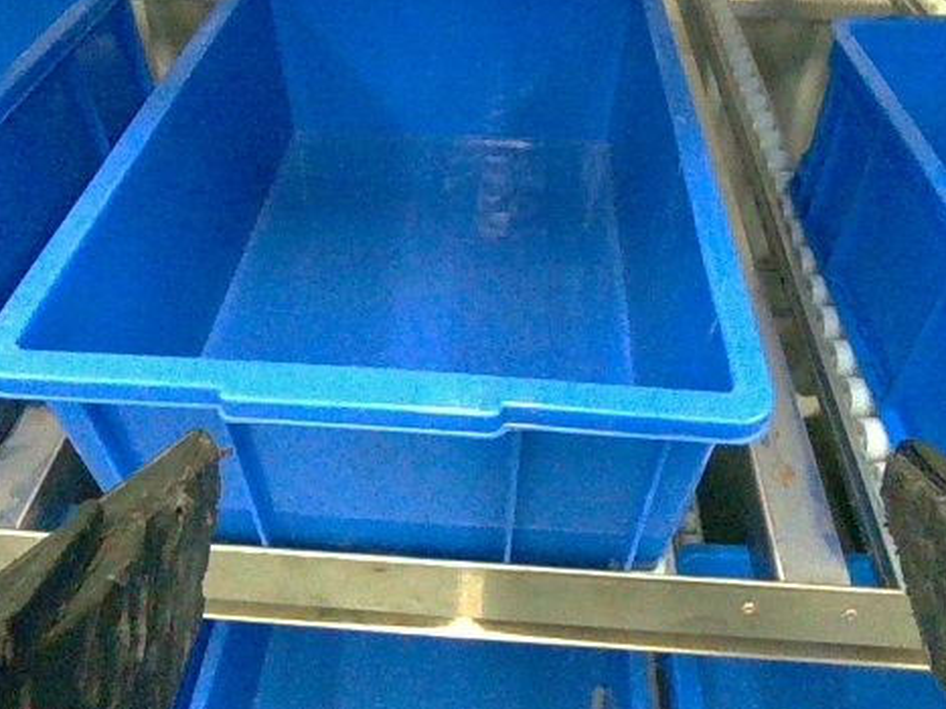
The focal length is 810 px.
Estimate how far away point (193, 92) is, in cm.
56.8
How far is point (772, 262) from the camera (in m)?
0.65
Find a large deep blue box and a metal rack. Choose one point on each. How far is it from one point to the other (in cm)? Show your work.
Large deep blue box: pixel (402, 244), depth ≈ 67.8 cm
Metal rack: pixel (813, 503), depth ≈ 46.8 cm
Gap across the image ≈ 30.2 cm
Depth gap = 67.8 − 46.8 = 21.0 cm
Distance = √(gap across the image² + depth gap²) = √(30.2² + 21.0²) = 36.8 cm
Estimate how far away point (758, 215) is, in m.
0.68
